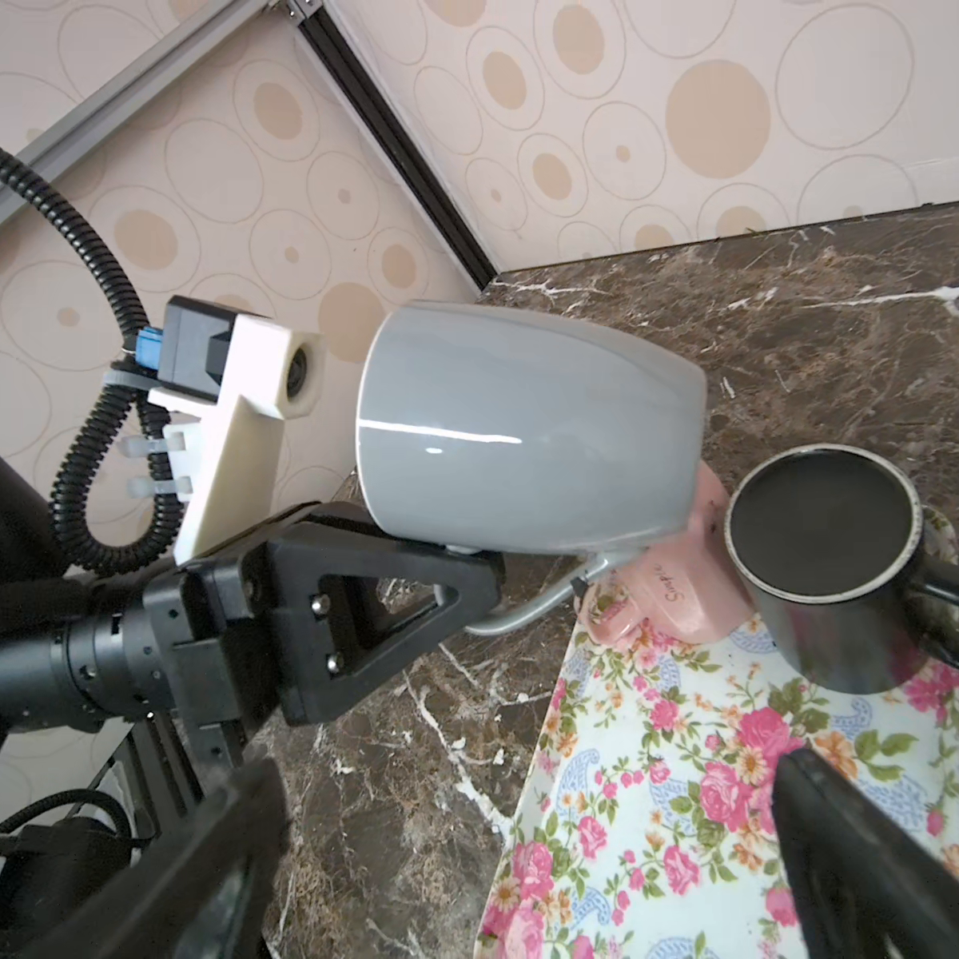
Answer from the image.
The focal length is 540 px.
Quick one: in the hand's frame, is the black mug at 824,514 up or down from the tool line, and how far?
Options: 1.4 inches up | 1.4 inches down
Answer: 1.4 inches down
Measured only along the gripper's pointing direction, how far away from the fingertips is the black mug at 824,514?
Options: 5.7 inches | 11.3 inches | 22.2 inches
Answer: 5.7 inches
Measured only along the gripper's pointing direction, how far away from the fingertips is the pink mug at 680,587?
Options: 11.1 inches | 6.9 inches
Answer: 6.9 inches
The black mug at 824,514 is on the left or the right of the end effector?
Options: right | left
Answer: right
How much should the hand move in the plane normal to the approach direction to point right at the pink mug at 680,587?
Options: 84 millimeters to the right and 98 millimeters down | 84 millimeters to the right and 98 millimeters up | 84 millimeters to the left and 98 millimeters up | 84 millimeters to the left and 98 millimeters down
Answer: 84 millimeters to the right and 98 millimeters down
